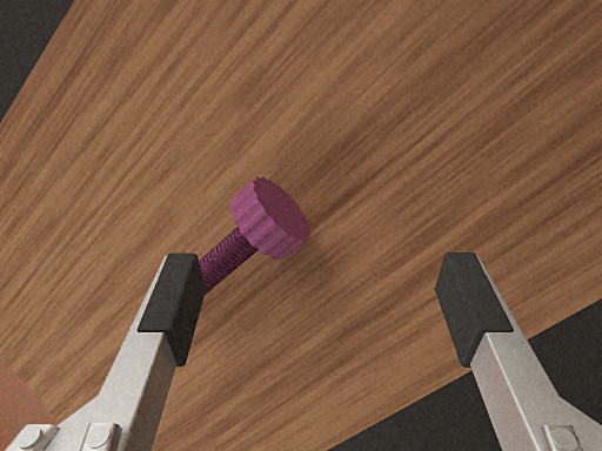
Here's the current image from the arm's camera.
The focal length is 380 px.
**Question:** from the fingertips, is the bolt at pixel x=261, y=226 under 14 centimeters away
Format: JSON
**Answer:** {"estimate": true}

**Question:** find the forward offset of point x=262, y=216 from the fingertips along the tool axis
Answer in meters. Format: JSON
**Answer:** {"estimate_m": 0.067}

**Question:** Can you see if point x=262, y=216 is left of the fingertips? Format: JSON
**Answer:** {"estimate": true}

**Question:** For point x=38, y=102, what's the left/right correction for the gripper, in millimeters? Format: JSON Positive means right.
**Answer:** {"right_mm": -203}

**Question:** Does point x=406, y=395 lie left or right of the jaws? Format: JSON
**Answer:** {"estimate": "right"}

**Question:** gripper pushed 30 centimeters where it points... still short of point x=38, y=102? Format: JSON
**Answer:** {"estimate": false}

